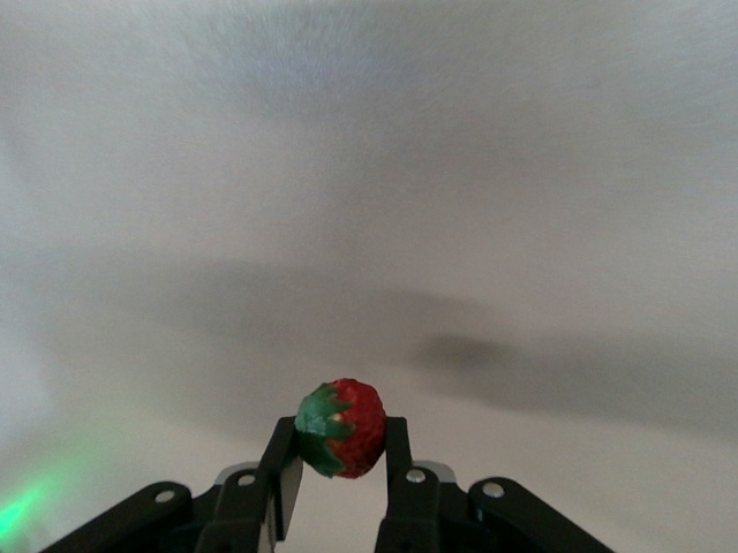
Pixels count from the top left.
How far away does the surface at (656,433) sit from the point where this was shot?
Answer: about 17.2 cm
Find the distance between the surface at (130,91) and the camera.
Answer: about 18.9 cm
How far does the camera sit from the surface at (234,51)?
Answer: about 16.4 cm
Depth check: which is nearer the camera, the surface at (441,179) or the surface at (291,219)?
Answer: the surface at (441,179)
